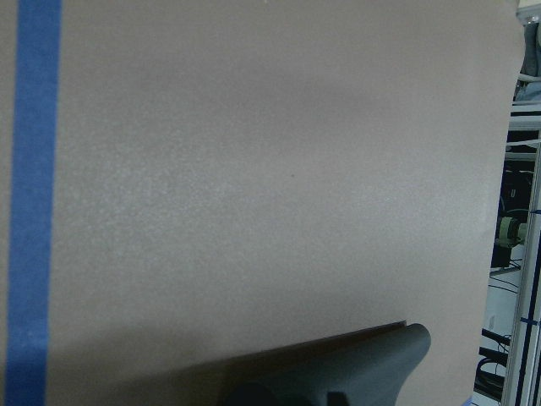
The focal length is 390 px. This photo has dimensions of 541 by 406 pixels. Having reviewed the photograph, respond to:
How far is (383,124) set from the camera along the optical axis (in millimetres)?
227

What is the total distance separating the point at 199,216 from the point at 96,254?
0.039m

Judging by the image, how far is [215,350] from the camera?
0.159m

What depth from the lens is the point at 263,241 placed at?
0.561 ft

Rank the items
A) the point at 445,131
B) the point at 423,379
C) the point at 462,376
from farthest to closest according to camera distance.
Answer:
1. the point at 462,376
2. the point at 423,379
3. the point at 445,131

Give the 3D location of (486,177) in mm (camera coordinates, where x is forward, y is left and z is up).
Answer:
(360, -199, 23)

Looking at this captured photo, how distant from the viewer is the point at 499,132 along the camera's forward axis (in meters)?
0.369

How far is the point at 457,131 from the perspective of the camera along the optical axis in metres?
0.302

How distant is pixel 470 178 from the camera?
13.06 inches

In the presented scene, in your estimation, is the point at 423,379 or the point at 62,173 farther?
the point at 423,379

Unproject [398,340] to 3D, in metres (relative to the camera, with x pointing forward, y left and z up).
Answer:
(0.242, -0.079, -0.086)

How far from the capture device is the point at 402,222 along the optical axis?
25.8cm

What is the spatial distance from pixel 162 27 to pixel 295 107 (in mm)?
68

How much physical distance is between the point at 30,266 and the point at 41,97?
0.154 feet

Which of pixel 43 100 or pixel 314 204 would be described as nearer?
pixel 43 100

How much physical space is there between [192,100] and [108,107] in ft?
0.099

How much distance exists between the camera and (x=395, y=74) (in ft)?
0.752

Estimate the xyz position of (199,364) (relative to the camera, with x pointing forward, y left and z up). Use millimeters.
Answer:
(155, 28, -64)

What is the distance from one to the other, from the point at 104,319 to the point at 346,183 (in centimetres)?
13.4

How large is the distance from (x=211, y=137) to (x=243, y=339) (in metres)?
0.088

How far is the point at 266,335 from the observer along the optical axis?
0.179 metres

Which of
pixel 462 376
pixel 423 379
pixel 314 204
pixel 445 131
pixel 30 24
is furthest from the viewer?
pixel 462 376

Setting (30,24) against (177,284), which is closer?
(30,24)
